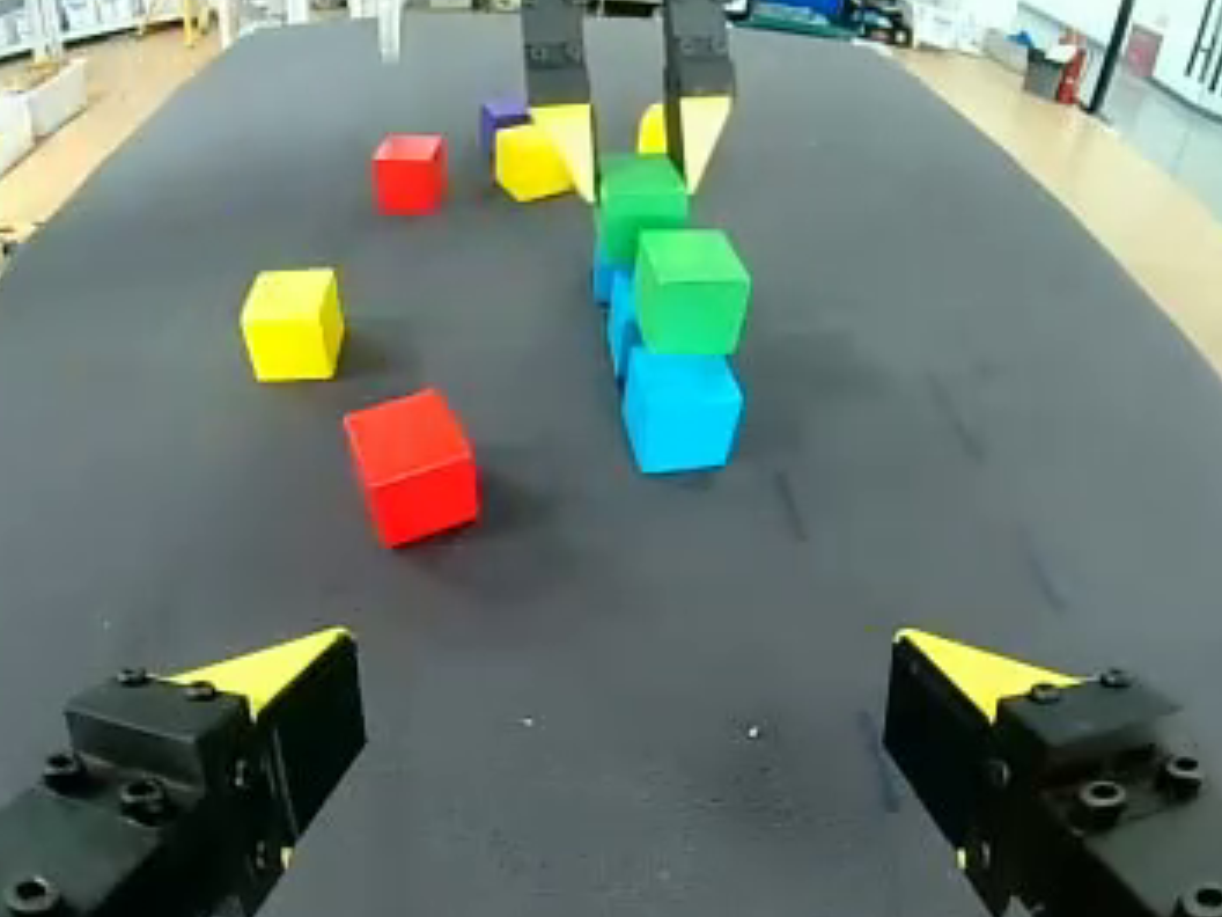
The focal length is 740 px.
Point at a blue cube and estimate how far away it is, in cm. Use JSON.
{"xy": [678, 408], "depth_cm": 22.4}
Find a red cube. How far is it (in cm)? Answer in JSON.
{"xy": [407, 442], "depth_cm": 19.7}
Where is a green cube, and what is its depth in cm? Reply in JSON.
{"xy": [692, 286], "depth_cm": 21.9}
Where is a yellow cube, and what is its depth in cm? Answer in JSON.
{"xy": [293, 314], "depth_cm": 23.3}
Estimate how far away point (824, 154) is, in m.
0.464
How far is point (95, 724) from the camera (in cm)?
5.5
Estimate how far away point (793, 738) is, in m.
0.172
